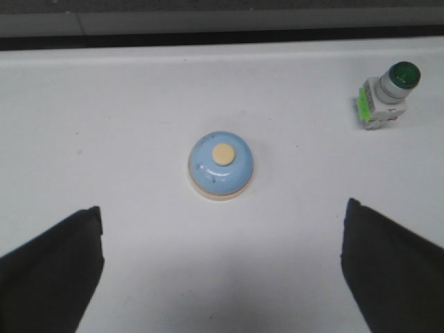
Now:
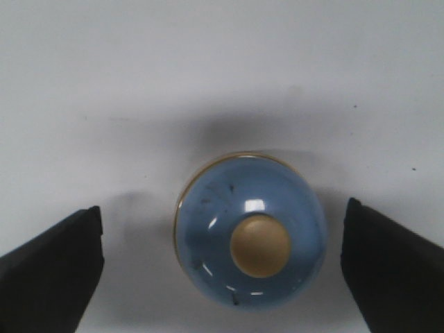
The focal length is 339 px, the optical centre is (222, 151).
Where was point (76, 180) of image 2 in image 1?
[143, 147]
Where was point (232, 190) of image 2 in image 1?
[213, 138]
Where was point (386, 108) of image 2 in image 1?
[283, 119]
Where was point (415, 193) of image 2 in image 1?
[299, 155]
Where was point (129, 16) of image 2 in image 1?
[169, 82]
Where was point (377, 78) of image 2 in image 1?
[279, 107]
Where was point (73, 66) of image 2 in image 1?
[144, 101]
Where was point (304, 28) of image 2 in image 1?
[246, 87]
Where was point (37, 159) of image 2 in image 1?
[126, 138]
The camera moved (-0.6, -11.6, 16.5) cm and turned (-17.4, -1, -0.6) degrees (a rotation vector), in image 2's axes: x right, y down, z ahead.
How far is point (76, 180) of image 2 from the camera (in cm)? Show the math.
Match in image 1: (143, 147)
Lens distortion: small
Without the rotation = (143, 147) rotated by (17.4, 1, 0.6) degrees = (146, 40)
Disparity in y = 40 - 180 = -140 px
Pixels from centre = 40 - 151 = -111 px
Depth = (focal length * move down - pixels from centre * move ahead) / disparity = (339 * (-11.6) - (-111) * 16.5) / (-140) = (-3932.4 - (-1831.5)) / (-140) = -2100.9 / (-140) = 15.0 cm
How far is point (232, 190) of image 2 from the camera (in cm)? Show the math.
Match in image 1: (213, 138)
Lens distortion: small
Without the rotation = (213, 138) rotated by (17.4, 1, 0.6) degrees = (219, 30)
Disparity in y = 30 - 190 = -160 px
Pixels from centre = 30 - 151 = -121 px
Depth = (focal length * move down - pixels from centre * move ahead) / disparity = (339 * (-11.6) - (-121) * 16.5) / (-160) = (-3932.4 - (-1996.5)) / (-160) = -1935.9 / (-160) = 12.1 cm
